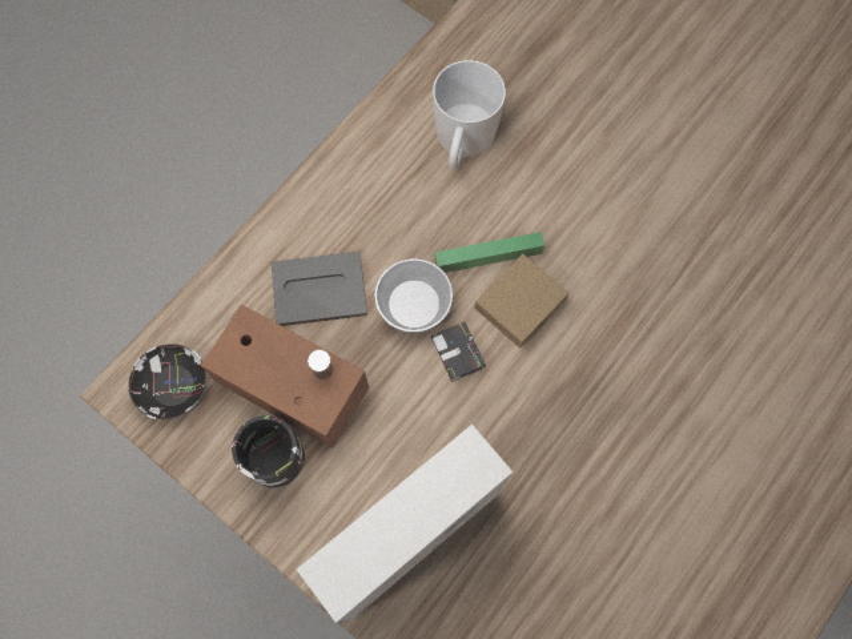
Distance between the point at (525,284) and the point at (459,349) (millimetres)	105
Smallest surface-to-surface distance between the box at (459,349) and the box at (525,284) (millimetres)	23
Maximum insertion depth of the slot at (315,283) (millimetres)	6
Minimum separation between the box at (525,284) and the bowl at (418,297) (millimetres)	27
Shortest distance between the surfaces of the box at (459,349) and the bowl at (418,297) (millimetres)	8
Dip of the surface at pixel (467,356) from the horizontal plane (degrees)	0
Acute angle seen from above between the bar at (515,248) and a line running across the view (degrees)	12
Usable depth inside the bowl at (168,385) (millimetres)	20
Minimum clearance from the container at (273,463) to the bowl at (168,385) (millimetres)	68
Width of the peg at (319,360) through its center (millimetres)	21
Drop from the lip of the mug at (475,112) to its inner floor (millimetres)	80
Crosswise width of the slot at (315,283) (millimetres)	17
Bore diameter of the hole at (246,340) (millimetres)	13
